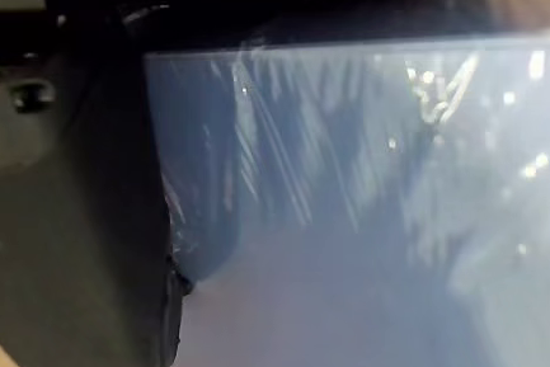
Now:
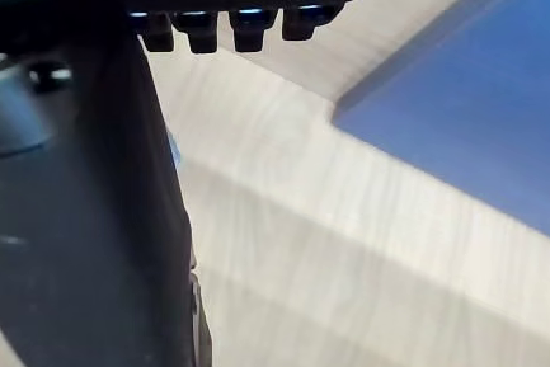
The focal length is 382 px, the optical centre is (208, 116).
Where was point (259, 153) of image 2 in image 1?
hidden
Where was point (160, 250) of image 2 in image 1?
on the gripper
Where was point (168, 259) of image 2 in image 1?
on the gripper
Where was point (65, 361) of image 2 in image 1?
on the gripper
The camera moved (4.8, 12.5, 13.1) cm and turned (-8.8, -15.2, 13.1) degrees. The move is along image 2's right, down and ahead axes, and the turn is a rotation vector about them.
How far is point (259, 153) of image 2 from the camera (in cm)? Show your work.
In image 1: hidden, so can't triangulate
Depth: about 36.5 cm
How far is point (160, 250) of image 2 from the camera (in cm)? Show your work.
In image 1: it moves with the camera, so can't triangulate
Depth: about 6.1 cm
